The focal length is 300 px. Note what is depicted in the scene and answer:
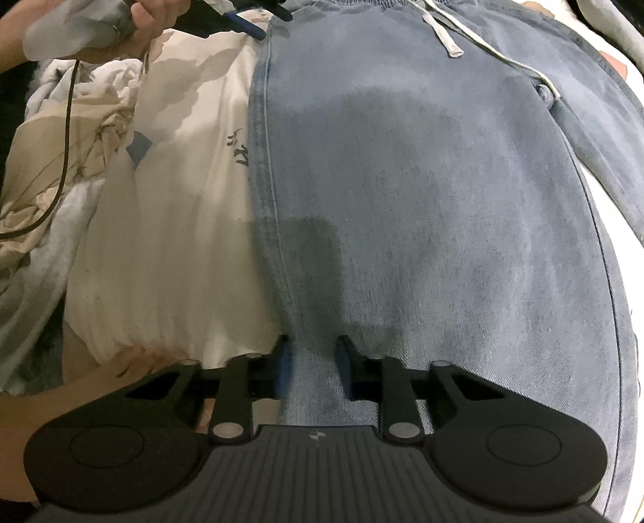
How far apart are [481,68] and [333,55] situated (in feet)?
0.514

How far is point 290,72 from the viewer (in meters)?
0.250

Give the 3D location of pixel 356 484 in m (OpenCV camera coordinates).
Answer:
(0.007, 0.037, 0.042)

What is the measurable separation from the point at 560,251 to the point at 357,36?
309 mm

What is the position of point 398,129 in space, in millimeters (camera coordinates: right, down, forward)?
(61, -107, 204)

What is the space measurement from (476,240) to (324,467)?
0.527 ft

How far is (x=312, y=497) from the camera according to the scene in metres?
0.039

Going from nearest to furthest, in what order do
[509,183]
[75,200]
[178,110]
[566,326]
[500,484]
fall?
[500,484]
[566,326]
[509,183]
[75,200]
[178,110]

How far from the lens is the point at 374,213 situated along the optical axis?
0.592 ft

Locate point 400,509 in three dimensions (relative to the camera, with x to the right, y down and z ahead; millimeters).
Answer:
(13, 39, 35)

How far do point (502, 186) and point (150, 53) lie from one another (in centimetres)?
48.4

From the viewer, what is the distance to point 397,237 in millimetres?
172

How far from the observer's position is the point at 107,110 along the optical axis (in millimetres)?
242

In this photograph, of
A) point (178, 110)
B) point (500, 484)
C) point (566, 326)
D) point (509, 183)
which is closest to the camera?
point (500, 484)

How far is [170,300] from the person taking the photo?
18.1 cm

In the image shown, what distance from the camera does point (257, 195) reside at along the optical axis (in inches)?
7.79

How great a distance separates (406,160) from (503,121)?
0.356ft

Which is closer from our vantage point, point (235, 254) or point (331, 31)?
point (235, 254)

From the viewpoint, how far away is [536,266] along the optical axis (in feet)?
0.495

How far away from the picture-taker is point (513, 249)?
157 mm

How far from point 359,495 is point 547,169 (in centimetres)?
24.4

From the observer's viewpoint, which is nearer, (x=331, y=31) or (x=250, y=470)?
(x=250, y=470)

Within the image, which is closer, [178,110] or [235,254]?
[235,254]
